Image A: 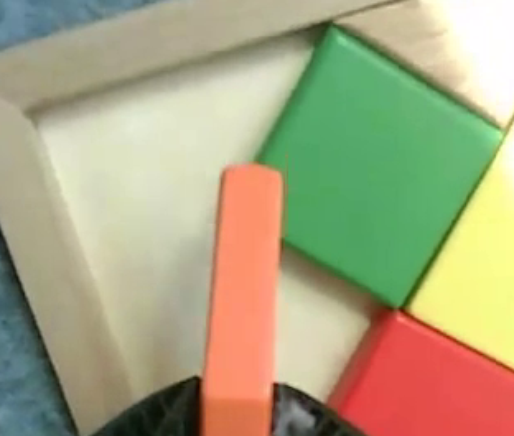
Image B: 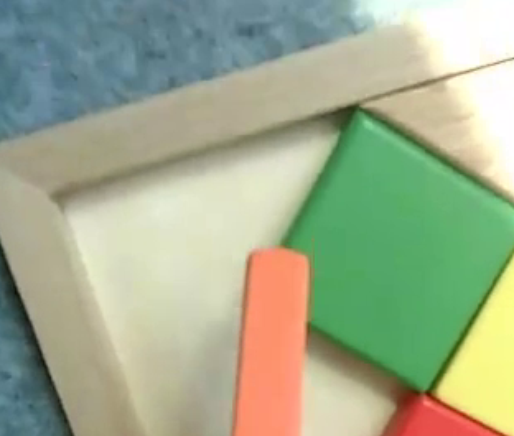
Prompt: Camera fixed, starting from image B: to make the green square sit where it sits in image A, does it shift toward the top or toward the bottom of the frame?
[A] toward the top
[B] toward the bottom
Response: A

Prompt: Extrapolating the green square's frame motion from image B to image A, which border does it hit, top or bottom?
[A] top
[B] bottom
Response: A

